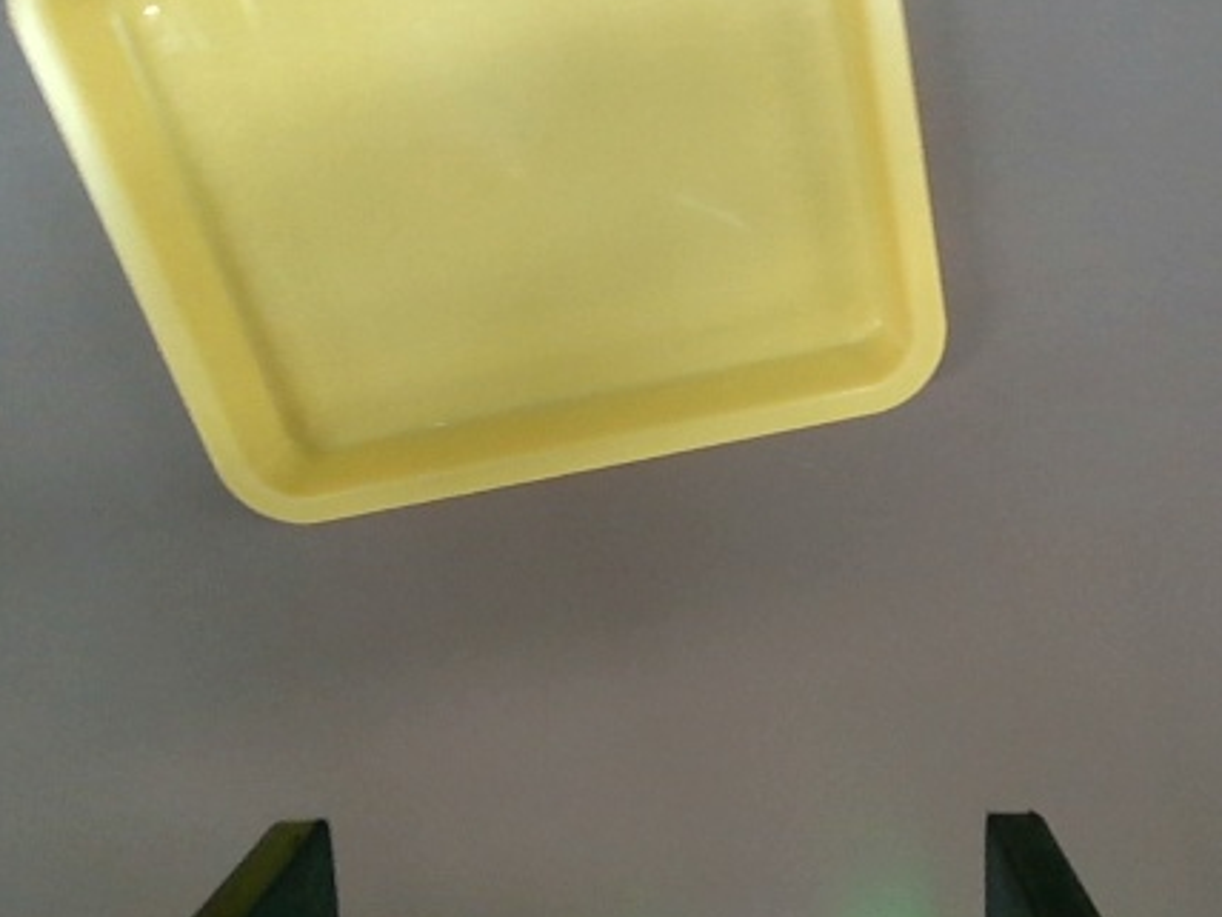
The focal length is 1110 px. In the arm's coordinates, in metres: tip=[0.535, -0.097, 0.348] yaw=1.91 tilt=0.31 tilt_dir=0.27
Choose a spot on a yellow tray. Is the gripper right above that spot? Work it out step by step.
Yellow tray: pixel (486, 118)
Spot straight below the gripper: (718, 238)
Offset right in the image ~ -0.097 m
Offset up in the image ~ 0.052 m
Image right, in the arm's axes = (cos(yaw), sin(yaw)) = (cos(1.91), sin(1.91)) = (-0.333, 0.943)
Image up, in the arm's axes = (-sin(yaw), cos(yaw)) = (-0.943, -0.333)
Move = offset right * image right + offset up * image up = -0.097 * (-0.333, 0.943) + 0.052 * (-0.943, -0.333) = (-0.017, -0.109) m
New position = tip + move = (0.535, -0.097) + (-0.017, -0.109) = (0.518, -0.206) m
Distance to move = sqrt((-0.017)**2 + (-0.109)**2) = 0.110 m
Lined up (within 0.02 m)? 0.110 >= 0.02, so no
